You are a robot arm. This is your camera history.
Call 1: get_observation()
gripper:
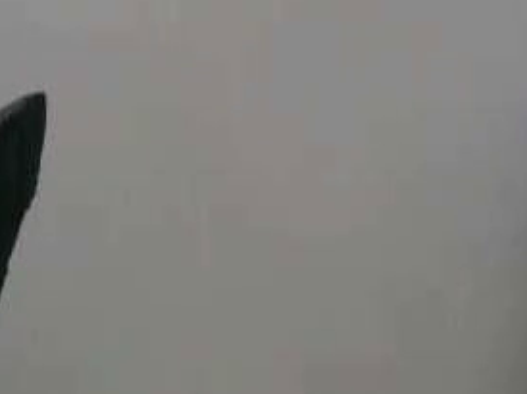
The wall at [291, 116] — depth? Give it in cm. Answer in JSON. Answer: {"value_cm": 46.9}
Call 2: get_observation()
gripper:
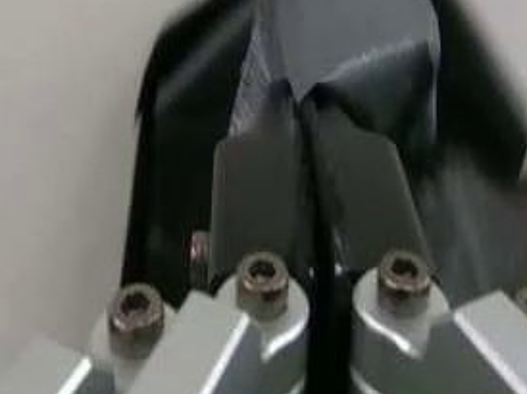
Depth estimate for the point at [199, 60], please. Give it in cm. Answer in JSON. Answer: {"value_cm": 39.8}
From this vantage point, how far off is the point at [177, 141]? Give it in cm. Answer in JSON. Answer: {"value_cm": 40.6}
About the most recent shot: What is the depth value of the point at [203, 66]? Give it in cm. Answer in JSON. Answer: {"value_cm": 39.8}
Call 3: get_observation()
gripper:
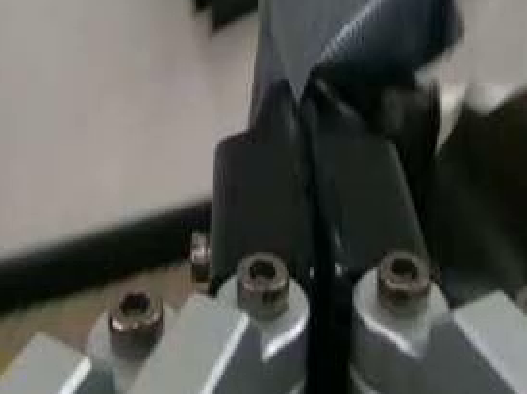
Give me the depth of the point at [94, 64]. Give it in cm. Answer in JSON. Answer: {"value_cm": 52.7}
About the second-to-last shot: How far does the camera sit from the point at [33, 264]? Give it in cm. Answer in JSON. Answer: {"value_cm": 42.9}
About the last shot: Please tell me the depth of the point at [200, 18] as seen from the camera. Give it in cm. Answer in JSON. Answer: {"value_cm": 54.5}
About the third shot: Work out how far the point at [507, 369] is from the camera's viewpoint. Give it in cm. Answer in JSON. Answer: {"value_cm": 7.3}
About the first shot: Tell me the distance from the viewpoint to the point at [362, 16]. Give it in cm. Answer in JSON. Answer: {"value_cm": 45.0}
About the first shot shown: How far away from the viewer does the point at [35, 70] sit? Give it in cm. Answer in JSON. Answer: {"value_cm": 46.7}
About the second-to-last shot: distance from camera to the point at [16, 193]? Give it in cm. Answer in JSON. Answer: {"value_cm": 41.1}
